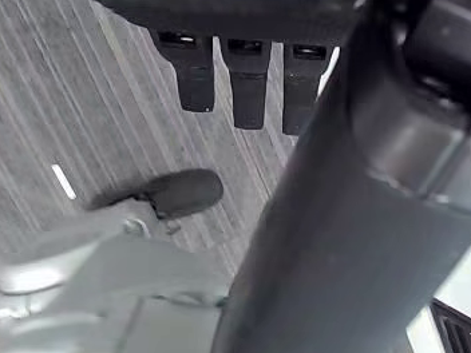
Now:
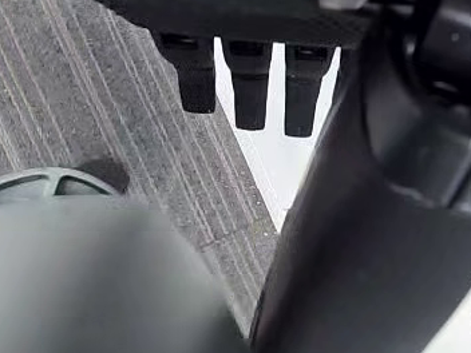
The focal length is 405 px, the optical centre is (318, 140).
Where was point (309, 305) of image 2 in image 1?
on the gripper
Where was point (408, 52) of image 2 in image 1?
on the gripper
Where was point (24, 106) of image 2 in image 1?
out of view
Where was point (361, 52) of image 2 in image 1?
on the gripper
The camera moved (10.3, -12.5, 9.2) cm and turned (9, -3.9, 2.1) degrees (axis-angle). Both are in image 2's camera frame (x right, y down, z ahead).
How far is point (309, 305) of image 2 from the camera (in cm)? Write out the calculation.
Same point in image 1: it moves with the camera, so can't triangulate
Depth by eye ≈ 7.8 cm
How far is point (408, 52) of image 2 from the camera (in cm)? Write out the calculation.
Same point in image 1: it moves with the camera, so can't triangulate
Depth by eye ≈ 6.0 cm
